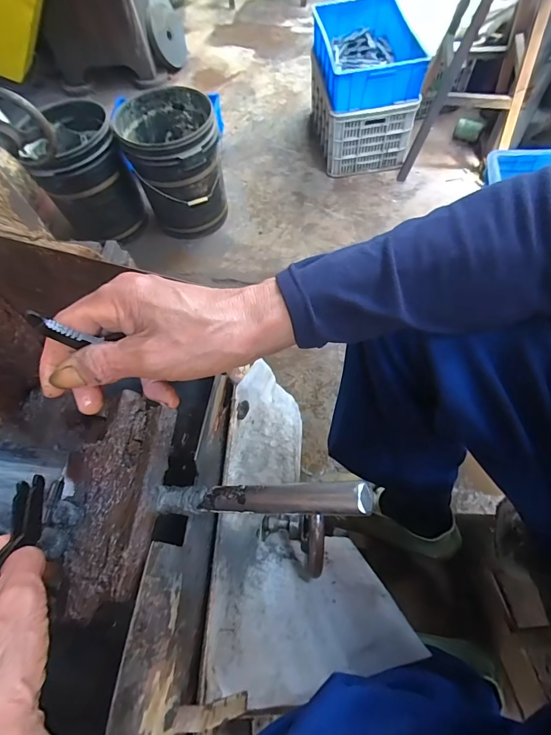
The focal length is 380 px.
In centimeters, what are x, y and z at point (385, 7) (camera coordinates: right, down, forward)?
(48.0, -156.9, 164.7)

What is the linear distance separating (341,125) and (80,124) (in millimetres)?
1053

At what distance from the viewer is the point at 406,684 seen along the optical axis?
0.298 m

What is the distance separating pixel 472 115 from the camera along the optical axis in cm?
177.5

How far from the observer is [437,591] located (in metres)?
0.595

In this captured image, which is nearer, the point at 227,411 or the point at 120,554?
the point at 120,554

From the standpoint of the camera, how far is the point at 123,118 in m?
1.415

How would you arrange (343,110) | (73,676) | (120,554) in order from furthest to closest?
(343,110)
(73,676)
(120,554)

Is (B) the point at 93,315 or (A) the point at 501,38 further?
(A) the point at 501,38

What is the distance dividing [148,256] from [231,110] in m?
1.070

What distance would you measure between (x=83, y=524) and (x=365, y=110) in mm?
1774

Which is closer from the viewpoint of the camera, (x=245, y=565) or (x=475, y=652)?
(x=245, y=565)

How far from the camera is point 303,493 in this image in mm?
240

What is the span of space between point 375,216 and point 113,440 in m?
1.616

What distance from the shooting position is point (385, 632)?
46.0 cm

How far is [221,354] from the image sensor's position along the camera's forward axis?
0.216 metres

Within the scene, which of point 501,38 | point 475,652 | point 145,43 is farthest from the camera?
point 145,43

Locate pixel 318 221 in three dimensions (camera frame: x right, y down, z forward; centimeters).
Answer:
(19.0, -64.6, 167.1)

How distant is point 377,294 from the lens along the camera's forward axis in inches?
9.06

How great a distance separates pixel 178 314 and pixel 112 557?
0.652 ft

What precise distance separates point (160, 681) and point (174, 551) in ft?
0.288

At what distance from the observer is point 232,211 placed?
1.717m

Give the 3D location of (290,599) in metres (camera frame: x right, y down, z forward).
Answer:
(0.018, 0.268, 0.436)
